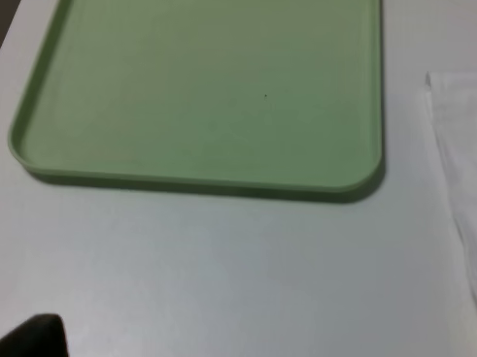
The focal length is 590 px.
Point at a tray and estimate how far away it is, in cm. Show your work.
Pixel: (211, 76)
Opposite edges: (26, 86), (382, 86)
Size in the image = 382 − 26 = 356 px
Real size ≈ 24.0 cm
Distance = focal length × real size / size in the image = 590 × 24.0 / 356 = 39.8 cm
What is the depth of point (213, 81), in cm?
40.3
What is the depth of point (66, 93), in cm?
40.3
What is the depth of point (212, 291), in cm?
33.3
